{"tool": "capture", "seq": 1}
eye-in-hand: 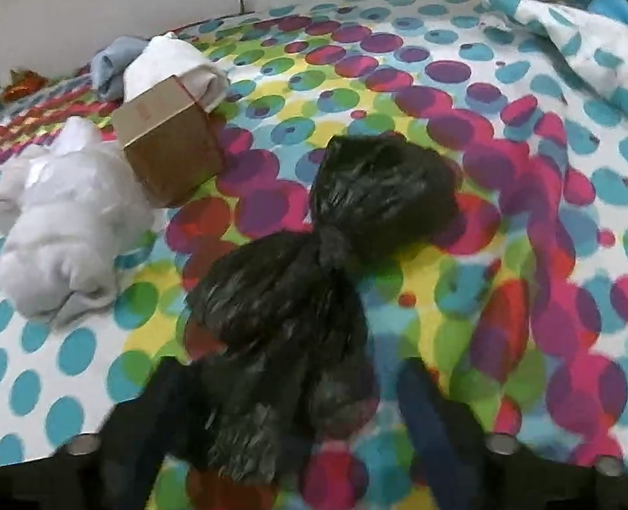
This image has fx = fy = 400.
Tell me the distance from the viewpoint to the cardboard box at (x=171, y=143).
17.6 centimeters
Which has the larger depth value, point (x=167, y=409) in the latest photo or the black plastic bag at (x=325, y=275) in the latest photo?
the black plastic bag at (x=325, y=275) in the latest photo
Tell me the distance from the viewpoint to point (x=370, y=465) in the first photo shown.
11.2 centimeters
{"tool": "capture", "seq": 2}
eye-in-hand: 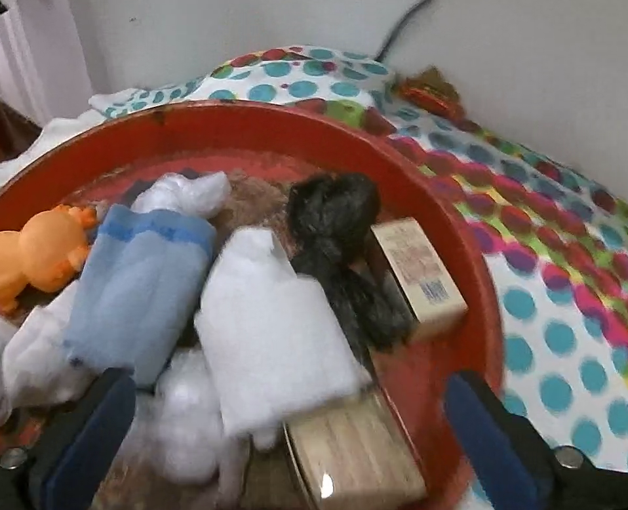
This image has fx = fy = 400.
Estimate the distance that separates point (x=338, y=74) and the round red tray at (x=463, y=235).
21.2 centimeters
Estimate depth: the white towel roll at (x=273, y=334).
13.8 centimeters
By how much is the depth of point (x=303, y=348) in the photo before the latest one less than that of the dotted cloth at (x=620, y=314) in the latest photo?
10.8 centimeters
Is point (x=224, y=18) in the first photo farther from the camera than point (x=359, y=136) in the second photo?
yep
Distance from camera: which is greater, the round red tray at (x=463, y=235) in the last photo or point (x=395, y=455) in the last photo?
the round red tray at (x=463, y=235) in the last photo
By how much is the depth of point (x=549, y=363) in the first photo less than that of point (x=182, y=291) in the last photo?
6.3 centimeters
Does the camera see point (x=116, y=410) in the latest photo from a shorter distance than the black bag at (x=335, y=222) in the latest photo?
yep
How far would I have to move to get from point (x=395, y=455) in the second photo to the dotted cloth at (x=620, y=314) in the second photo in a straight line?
21.6 centimeters
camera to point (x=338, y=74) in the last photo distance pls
34.3 centimeters
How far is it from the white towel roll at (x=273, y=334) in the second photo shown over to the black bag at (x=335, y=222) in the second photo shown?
9.7 centimeters
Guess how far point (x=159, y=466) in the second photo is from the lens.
13.3 centimeters
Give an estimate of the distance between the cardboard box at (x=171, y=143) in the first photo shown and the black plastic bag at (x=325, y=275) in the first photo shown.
10.3 centimeters
